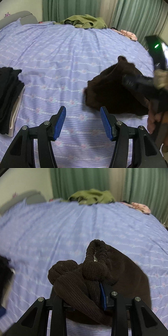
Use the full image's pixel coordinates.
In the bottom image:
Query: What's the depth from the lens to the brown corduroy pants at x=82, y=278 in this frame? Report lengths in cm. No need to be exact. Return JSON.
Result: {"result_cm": 8}
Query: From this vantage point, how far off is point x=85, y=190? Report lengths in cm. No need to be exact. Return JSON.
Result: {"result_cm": 146}
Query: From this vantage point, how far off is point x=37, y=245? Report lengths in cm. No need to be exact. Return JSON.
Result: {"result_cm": 38}
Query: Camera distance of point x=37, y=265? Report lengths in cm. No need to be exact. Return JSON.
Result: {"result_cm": 30}
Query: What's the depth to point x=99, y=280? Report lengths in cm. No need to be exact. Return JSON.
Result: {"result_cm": 9}
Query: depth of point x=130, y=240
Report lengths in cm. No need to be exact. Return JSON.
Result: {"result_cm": 36}
